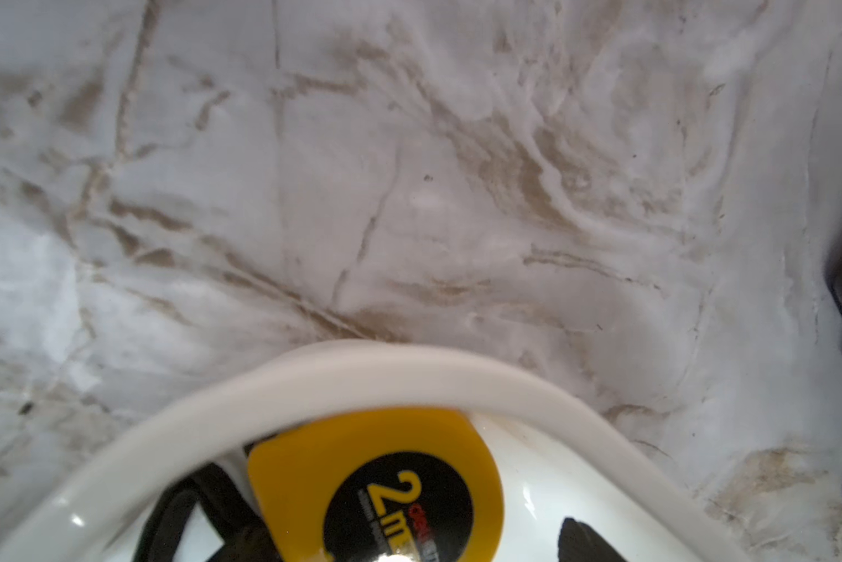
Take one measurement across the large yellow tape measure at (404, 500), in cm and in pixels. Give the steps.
Actual size ≈ 5.2 cm
Edges: (284, 561), (492, 457)
Apparent size = √((492 − 284)² + (561 − 457)²) = 233 px
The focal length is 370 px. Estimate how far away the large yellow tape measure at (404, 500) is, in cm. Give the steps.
Distance = focal length × actual size / apparent size = 370 × 5.2 / 233 = 8.3 cm
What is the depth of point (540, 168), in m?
0.11
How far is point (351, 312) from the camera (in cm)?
10.3
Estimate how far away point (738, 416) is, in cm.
14.9
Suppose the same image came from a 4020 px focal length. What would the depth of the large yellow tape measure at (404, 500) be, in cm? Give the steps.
Distance = focal length × actual size / apparent size = 4020 × 5.2 / 233 = 89.7 cm
